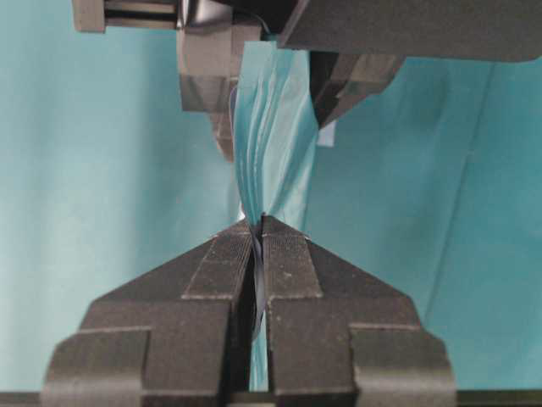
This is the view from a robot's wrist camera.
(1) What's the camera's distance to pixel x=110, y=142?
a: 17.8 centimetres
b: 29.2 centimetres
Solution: b
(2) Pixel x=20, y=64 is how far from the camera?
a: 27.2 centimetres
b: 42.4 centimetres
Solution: a
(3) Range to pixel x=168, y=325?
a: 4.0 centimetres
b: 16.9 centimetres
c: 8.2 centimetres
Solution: c
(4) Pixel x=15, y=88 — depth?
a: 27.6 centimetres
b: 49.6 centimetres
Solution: a
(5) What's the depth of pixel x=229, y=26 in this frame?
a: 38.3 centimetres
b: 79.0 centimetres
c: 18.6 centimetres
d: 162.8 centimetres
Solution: c
